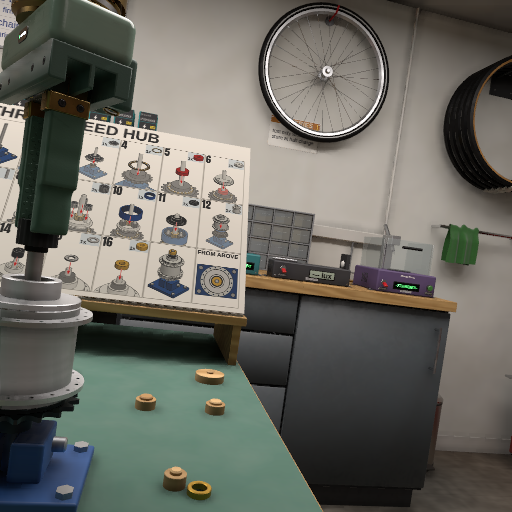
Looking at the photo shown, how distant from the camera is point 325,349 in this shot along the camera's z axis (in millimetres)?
1838

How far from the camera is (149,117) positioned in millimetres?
2118

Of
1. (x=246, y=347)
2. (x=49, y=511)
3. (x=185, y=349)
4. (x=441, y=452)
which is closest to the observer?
(x=49, y=511)

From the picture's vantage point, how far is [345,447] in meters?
1.878

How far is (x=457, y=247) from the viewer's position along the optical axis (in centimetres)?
253.3

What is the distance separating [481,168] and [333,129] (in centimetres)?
78.1

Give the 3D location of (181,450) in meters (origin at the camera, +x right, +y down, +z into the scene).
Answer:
(-0.061, 0.160, 0.391)

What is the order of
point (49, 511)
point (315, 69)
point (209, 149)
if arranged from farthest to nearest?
1. point (315, 69)
2. point (209, 149)
3. point (49, 511)

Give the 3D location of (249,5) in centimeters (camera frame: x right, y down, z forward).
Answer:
(-3.2, -124.1, 235.2)

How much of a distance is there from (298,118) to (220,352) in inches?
75.47

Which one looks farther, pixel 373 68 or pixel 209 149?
pixel 373 68

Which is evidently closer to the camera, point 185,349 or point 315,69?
point 185,349

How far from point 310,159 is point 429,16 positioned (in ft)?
3.342

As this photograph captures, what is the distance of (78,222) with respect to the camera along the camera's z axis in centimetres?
67.4

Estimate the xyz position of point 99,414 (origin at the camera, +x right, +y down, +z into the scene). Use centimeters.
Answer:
(-14.5, 14.7, 44.0)

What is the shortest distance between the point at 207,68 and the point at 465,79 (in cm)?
139.0

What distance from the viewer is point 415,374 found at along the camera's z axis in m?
1.920

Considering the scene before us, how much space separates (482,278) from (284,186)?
4.151ft

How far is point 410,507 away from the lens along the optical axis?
2.025 metres

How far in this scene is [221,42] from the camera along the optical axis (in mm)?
2336

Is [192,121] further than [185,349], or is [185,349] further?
[192,121]

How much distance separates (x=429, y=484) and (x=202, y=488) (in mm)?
2307

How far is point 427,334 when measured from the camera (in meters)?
1.920
